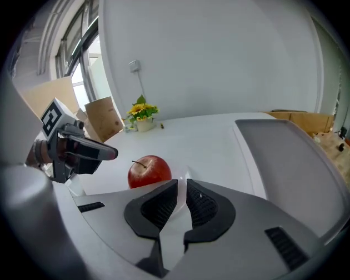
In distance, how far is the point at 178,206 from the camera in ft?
0.423

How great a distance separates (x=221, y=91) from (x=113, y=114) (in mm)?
1075

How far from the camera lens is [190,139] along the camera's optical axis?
1.009 ft

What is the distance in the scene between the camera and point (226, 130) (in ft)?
0.968

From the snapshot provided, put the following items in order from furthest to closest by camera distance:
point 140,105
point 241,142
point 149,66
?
point 149,66 → point 140,105 → point 241,142

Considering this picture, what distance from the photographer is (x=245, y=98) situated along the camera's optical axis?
1.515ft

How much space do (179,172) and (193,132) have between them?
0.677ft

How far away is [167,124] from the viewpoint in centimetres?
52.8

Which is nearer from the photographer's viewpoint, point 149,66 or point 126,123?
point 149,66

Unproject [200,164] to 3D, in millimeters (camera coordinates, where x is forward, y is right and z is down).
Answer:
(198, 64, 62)

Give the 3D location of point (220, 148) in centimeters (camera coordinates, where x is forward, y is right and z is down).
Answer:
(22.5, 13.1, 2.5)

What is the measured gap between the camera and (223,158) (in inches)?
7.47

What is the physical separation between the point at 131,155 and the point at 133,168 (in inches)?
8.57

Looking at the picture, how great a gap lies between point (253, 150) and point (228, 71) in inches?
22.98

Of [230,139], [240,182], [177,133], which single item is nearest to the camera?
[240,182]

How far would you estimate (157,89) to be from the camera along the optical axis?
60.4cm

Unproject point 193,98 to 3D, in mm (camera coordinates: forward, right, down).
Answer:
(577, 132, -308)

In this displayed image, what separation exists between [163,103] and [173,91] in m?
0.129

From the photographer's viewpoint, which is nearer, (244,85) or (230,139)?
(230,139)

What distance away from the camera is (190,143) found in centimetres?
28.8

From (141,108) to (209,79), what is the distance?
48.5 centimetres

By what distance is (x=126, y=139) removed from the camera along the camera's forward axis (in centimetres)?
49.4

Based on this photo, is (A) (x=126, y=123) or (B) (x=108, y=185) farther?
(A) (x=126, y=123)
